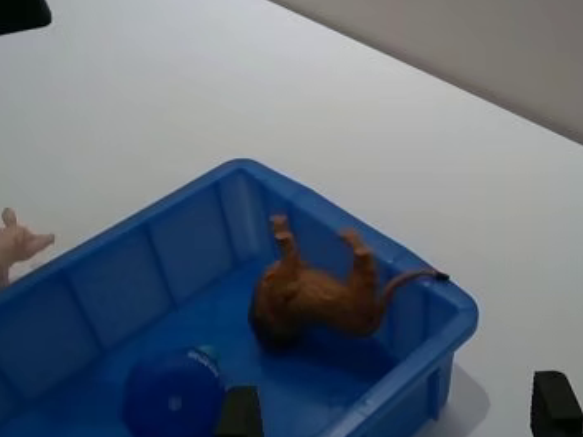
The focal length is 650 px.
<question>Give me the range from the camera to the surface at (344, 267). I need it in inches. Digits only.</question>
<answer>13.5</answer>
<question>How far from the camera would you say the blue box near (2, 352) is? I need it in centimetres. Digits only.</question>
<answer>32.8</answer>
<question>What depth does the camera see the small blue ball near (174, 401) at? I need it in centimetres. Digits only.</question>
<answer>31.1</answer>
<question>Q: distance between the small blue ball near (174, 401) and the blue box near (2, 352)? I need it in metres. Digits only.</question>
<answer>0.087</answer>
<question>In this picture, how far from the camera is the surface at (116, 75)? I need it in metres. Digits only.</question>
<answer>0.616</answer>
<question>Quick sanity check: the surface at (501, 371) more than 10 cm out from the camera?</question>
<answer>yes</answer>
